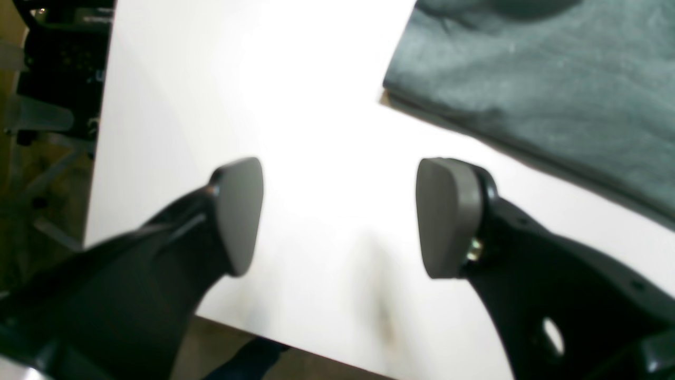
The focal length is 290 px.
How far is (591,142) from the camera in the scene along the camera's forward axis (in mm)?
159

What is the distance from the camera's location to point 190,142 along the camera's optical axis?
0.679 ft

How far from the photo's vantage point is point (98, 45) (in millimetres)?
722

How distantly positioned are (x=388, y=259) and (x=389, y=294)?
0.074ft

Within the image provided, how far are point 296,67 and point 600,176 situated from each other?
0.631 ft

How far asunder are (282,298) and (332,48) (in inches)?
6.71

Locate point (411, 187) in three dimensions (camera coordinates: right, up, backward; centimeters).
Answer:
(4.3, 0.4, -17.9)

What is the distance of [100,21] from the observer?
69.4 centimetres

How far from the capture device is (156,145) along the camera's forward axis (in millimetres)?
212

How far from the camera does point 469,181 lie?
0.255 ft

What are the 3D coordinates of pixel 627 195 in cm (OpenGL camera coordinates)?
(16.0, -0.1, -15.9)

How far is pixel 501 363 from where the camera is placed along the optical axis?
17.3cm

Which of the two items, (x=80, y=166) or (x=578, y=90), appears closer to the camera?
(x=578, y=90)

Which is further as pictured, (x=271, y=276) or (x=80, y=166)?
(x=80, y=166)

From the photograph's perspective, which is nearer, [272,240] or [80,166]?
[272,240]

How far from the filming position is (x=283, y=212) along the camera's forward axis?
196 millimetres

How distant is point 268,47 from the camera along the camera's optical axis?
19.3 cm

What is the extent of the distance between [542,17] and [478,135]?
0.07m

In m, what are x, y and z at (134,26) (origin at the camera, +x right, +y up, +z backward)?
(-0.156, 0.125, -0.212)

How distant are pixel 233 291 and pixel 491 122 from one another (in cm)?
20.4

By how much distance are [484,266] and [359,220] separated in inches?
4.33
